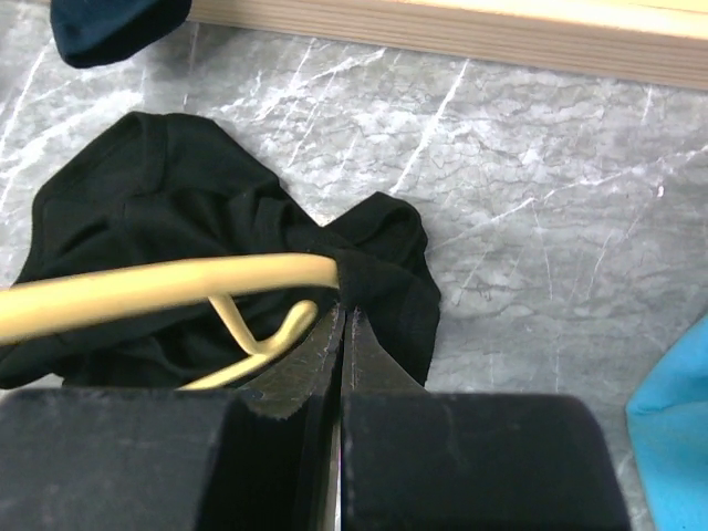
which farther point (196, 449) or point (677, 75): point (677, 75)
which farther point (276, 71) or point (409, 253): point (276, 71)
point (457, 76) observed depth: 302mm
point (409, 253)–point (519, 298) distance: 84mm
depth of point (519, 298): 288mm
d(point (276, 71), point (599, 196)): 241mm
viewer distance to point (599, 196): 288mm
